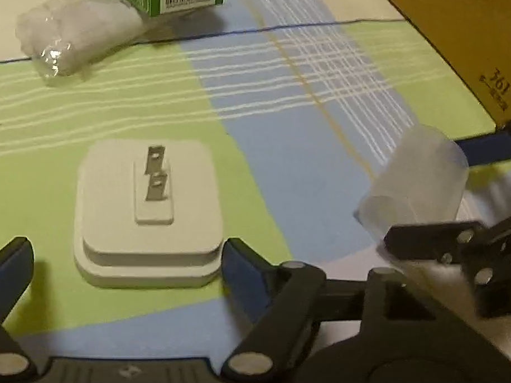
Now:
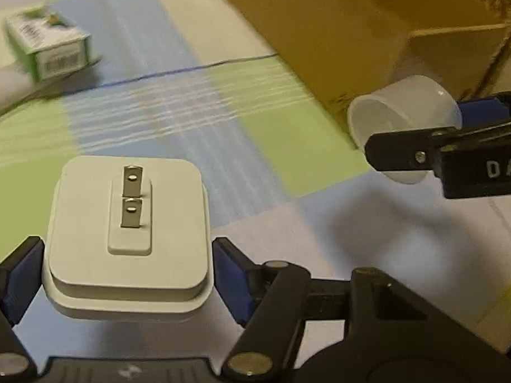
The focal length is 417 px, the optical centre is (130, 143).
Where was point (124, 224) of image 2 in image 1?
moved
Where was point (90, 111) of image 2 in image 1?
[220, 64]
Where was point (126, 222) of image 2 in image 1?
moved
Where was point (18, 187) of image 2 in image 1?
hidden
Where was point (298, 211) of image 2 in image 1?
[473, 207]
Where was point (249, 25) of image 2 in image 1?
out of view
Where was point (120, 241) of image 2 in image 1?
moved
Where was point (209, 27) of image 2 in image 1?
out of view
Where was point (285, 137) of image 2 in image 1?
[443, 117]
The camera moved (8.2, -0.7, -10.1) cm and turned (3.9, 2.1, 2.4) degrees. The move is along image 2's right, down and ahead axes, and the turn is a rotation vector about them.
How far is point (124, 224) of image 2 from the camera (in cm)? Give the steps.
Same point in image 1: it moved, so can't triangulate
Depth: about 13.5 cm
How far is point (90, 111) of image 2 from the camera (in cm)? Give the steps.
Same point in image 1: (220, 64)
Lens distortion: small
Corrected for the turn = (220, 64) rotated by (-3.9, -2.1, -2.4) degrees = (201, 90)
Shift in x = 201 - 90 = 111 px
Pixels from centre = 201 - 130 = 71 px
Depth = (focal length * move right - pixels from centre * move ahead) / shift = (417 * 8.2 - 71 * (-10.1)) / 111 = (3419.4 - (-717.1)) / 111 = 4136.5 / 111 = 37.3 cm
